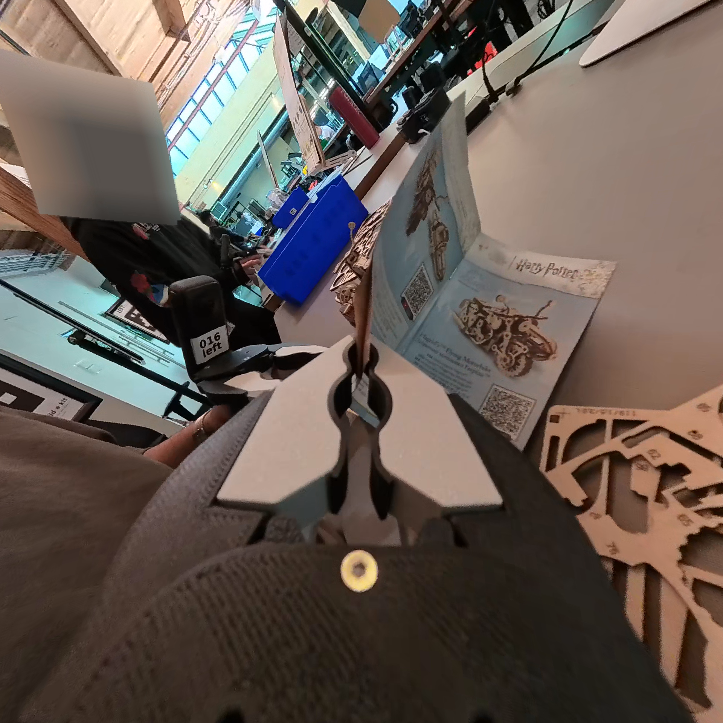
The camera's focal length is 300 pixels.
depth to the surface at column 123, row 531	24 cm.
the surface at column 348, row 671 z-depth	4 cm.
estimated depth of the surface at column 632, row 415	13 cm.
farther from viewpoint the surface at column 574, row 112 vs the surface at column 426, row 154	The surface at column 574, row 112.
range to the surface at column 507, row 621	4 cm.
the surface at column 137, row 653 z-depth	4 cm.
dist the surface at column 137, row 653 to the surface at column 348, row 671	3 cm.
